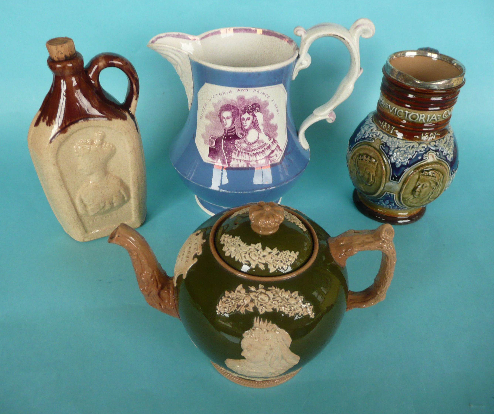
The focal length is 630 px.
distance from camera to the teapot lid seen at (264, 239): 513 millimeters.
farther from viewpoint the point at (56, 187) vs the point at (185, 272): The point at (56, 187).
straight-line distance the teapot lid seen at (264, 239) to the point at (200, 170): 217 millimeters.
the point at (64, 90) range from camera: 621 millimeters.
